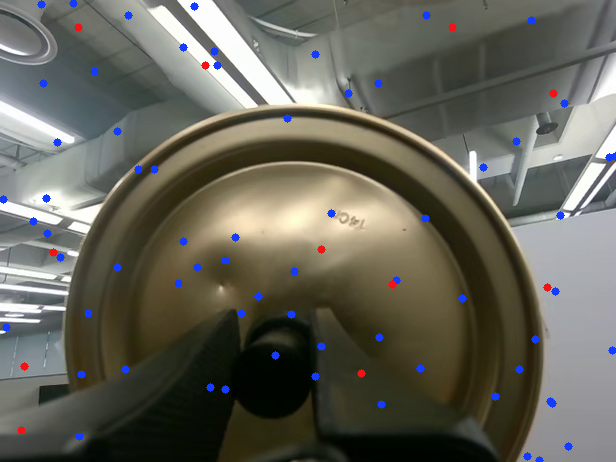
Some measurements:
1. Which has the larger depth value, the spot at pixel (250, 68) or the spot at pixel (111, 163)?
spot at pixel (111, 163)
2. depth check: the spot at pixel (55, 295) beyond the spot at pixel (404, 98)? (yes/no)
Yes
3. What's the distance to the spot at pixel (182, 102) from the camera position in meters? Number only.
2.38
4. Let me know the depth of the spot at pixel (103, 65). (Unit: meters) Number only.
2.36
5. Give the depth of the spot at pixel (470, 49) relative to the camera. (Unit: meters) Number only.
2.02
